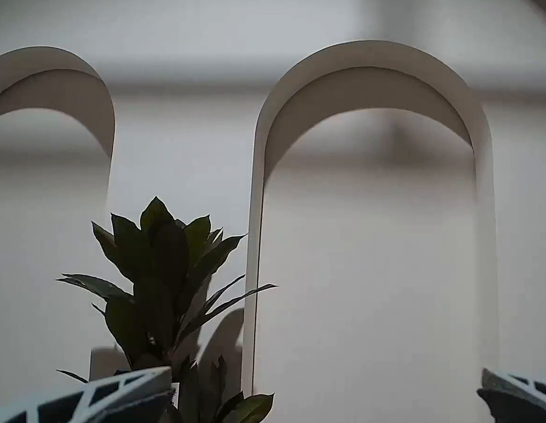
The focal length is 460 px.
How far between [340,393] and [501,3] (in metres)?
1.533

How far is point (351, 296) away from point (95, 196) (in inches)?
40.24

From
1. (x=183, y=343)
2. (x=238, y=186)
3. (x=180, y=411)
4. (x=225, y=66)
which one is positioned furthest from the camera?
(x=225, y=66)

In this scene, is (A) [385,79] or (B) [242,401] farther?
(A) [385,79]

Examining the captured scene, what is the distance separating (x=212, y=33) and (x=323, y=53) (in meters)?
0.404

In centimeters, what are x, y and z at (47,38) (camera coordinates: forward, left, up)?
(176.3, 86.6, 66.2)

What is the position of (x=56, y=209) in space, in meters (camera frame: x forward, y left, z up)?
(1.780, 0.828, 0.012)

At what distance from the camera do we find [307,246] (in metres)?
1.646

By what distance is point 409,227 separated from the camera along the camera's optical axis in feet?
5.293

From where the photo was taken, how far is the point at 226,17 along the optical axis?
66.36 inches

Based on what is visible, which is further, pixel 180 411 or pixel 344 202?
pixel 344 202

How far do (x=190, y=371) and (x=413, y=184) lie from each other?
100.3 centimetres

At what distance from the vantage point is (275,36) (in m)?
1.643

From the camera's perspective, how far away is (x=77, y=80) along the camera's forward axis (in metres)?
1.907

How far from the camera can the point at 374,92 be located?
1.752 meters

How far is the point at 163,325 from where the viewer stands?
3.949 ft

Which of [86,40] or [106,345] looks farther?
[86,40]

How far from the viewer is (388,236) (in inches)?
63.62

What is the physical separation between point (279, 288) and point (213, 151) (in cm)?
52.5

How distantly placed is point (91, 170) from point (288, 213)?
2.542 ft

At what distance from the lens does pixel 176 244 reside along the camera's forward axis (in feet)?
3.851

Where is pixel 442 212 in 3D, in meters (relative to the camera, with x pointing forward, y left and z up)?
(1.610, -0.610, 0.002)

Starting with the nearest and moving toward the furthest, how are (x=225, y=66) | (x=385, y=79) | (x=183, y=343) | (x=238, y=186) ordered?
(x=183, y=343) < (x=238, y=186) < (x=225, y=66) < (x=385, y=79)
